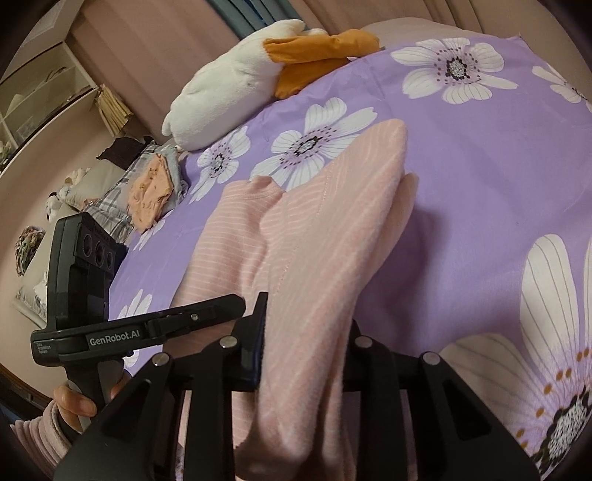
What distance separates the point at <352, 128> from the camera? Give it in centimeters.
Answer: 31.4 centimeters
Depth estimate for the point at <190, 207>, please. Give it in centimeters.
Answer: 50.1 centimeters
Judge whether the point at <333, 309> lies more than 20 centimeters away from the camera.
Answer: No
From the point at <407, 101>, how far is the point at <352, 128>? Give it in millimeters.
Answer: 110 millimeters
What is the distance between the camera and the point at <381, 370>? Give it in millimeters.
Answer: 63 millimeters
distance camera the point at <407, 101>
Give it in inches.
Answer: 11.2 inches
